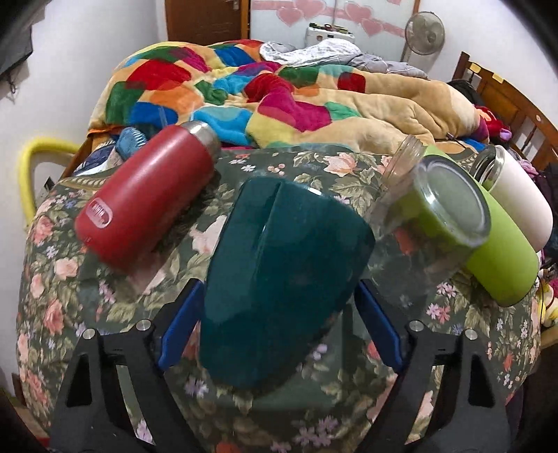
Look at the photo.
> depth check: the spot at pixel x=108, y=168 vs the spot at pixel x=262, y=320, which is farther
the spot at pixel x=108, y=168
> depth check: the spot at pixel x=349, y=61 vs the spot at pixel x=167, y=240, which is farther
the spot at pixel x=349, y=61
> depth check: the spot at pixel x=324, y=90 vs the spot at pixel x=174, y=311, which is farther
the spot at pixel x=324, y=90
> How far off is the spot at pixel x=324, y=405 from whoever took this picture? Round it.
4 in
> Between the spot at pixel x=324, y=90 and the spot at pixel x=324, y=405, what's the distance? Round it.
24 in
